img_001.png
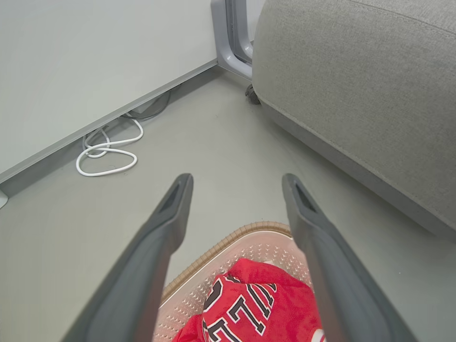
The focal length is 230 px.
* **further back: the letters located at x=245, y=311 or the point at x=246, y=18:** point at x=246, y=18
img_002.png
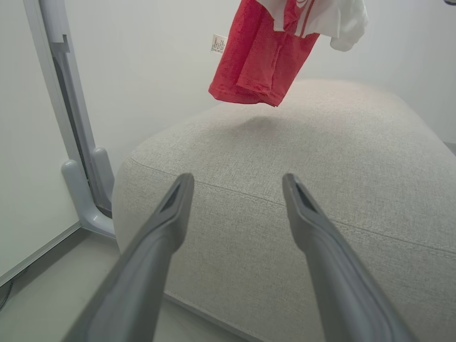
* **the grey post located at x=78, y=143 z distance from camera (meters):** 0.589
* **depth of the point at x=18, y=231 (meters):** 0.500
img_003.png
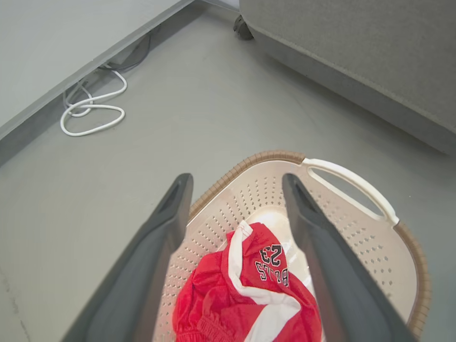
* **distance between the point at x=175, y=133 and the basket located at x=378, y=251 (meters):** 0.422
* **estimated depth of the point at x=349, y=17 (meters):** 0.294
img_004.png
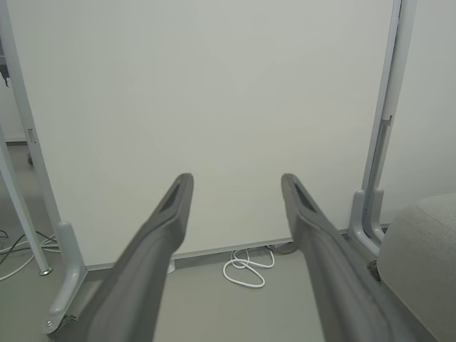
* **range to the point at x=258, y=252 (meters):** 0.893
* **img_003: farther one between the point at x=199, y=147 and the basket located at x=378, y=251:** point at x=199, y=147
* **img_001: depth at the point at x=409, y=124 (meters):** 0.284
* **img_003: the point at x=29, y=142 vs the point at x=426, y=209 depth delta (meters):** 0.197
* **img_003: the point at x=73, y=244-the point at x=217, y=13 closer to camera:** point at x=73, y=244
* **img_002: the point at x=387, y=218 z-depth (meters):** 0.230
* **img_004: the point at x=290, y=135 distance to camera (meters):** 0.697
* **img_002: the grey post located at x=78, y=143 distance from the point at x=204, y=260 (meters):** 0.469
